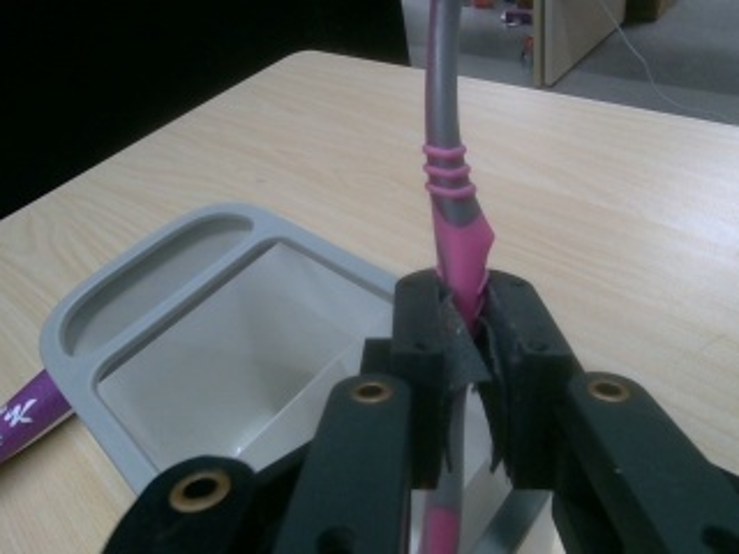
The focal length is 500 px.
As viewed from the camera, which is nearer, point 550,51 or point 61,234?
point 61,234

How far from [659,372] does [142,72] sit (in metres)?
0.703

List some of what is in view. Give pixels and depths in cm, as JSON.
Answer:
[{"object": "toothbrush", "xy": [456, 218], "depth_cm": 9.2}, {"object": "holder", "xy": [153, 312], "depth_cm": 15.3}]

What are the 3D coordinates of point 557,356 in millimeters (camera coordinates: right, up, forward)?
(28, -12, 72)

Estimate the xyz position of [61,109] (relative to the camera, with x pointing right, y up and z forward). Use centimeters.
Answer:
(-36.5, 20.0, 62.7)

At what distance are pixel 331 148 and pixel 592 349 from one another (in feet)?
0.901

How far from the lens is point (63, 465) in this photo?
26.3 cm

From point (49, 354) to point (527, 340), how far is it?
0.453 feet

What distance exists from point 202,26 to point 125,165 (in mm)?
340

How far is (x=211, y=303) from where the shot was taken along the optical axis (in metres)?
0.162

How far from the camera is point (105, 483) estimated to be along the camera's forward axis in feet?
0.821

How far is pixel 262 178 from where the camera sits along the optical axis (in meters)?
0.415

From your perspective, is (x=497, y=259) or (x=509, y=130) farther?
(x=509, y=130)

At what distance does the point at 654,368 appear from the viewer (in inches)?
8.62

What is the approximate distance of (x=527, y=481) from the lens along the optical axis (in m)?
0.076

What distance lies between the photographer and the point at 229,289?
16.4cm

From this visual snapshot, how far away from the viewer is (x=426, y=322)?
0.272 feet
